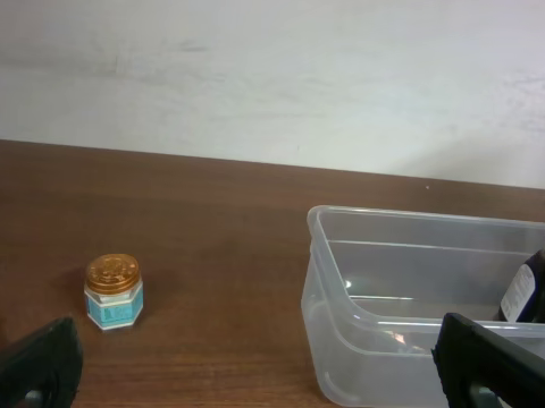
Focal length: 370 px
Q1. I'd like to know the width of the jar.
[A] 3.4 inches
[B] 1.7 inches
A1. [B] 1.7 inches

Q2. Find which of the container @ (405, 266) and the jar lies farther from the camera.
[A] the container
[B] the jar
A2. [A] the container

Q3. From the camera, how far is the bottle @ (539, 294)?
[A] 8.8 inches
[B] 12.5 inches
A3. [B] 12.5 inches

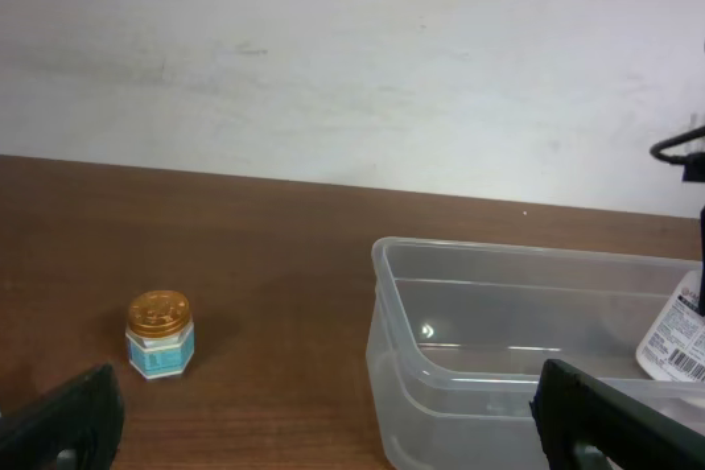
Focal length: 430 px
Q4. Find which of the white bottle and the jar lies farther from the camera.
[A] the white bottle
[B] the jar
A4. [A] the white bottle

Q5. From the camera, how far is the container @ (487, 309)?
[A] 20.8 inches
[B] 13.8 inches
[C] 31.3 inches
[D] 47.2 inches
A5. [B] 13.8 inches

